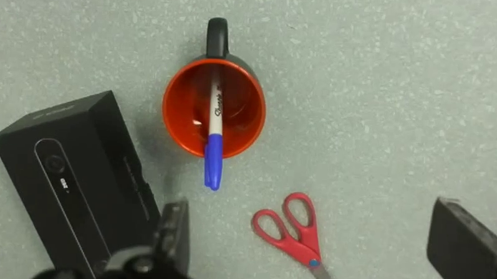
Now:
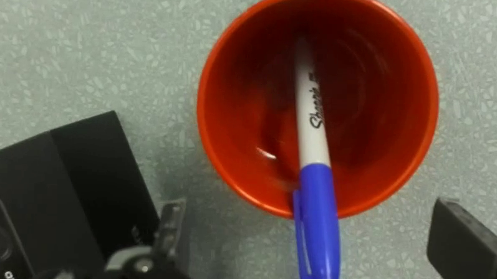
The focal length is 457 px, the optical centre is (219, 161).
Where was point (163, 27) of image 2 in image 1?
[141, 45]
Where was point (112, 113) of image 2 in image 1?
[110, 91]
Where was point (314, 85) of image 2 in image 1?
[219, 93]
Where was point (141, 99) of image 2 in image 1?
[127, 85]
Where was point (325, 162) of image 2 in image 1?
[220, 133]
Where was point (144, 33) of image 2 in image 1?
[130, 48]
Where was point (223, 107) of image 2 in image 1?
[174, 103]
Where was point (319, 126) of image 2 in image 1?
[219, 115]
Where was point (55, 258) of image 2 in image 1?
[87, 172]
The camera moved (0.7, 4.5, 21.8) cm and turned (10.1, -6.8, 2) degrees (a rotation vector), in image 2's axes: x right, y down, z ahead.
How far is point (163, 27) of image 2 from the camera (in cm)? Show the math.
Same point in image 1: (141, 45)
Lens distortion: small
Without the rotation = (141, 45) rotated by (-10.1, 6.8, -2) degrees = (195, 131)
Disparity in y = 131 − 27 = 104 px
Pixels from centre = 131 − 161 = -30 px
Depth = (focal length × move down − pixels from centre × move ahead) / disparity = (457 × 4.5 − (-30) × 21.8) / 104 = (2056.5 − (-654)) / 104 = 2710.5 / 104 = 26.1 cm
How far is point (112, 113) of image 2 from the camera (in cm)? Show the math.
Same point in image 1: (110, 91)
Lens distortion: small
Without the rotation = (110, 91) rotated by (-10.1, 6.8, -2) degrees = (166, 176)
Disparity in y = 176 − 113 = 63 px
Pixels from centre = 176 − 161 = 15 px
Depth = (focal length × move down − pixels from centre × move ahead) / disparity = (457 × 4.5 − 15 × 21.8) / 63 = (2056.5 − 327) / 63 = 1729.5 / 63 = 27.5 cm
